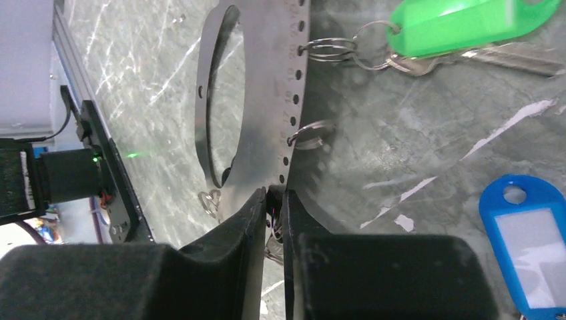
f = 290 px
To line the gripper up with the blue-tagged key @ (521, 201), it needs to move 8.0 centimetres to the right.
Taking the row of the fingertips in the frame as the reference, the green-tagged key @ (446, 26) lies above it.
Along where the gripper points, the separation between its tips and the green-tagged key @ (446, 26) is 1.3 centimetres.
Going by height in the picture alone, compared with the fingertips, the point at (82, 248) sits lower.
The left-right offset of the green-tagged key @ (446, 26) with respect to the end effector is 5.8 centimetres to the right.
